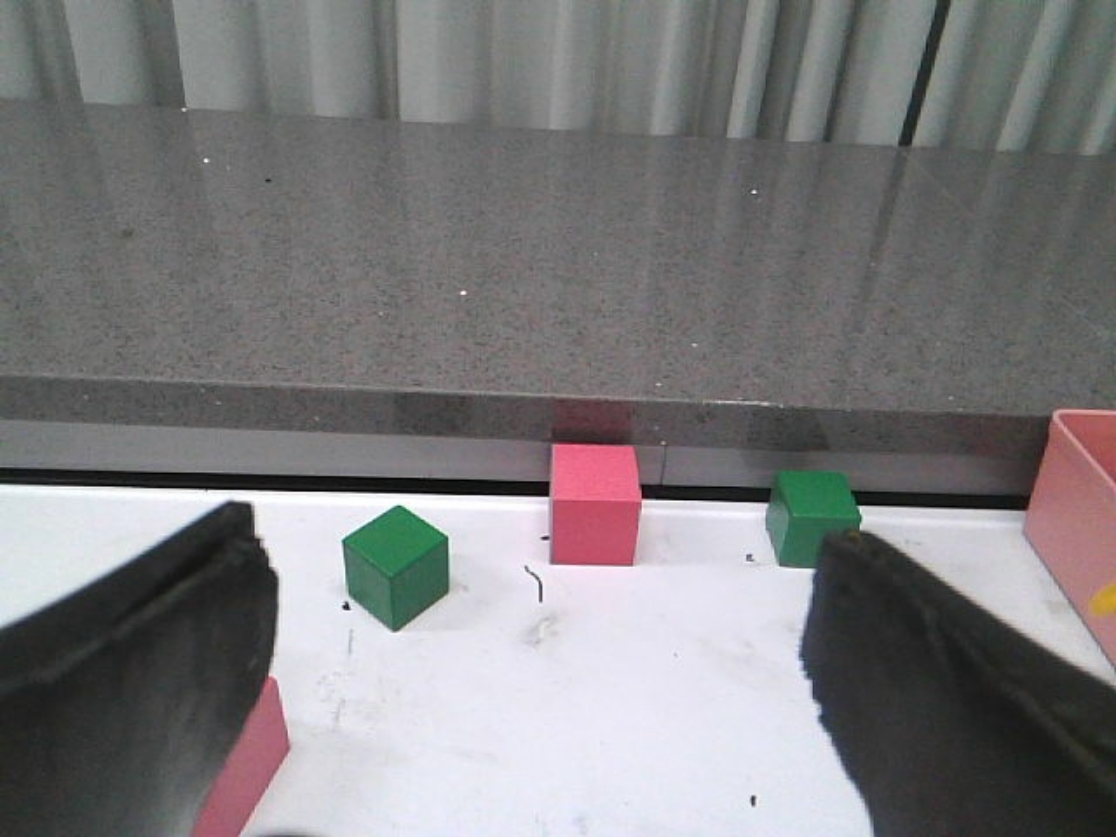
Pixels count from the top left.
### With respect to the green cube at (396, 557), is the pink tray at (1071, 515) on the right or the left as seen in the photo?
right

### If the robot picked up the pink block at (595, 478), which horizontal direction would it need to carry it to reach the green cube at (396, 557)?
left

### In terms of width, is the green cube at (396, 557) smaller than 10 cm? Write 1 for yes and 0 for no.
1

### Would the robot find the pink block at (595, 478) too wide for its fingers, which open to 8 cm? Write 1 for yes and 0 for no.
0

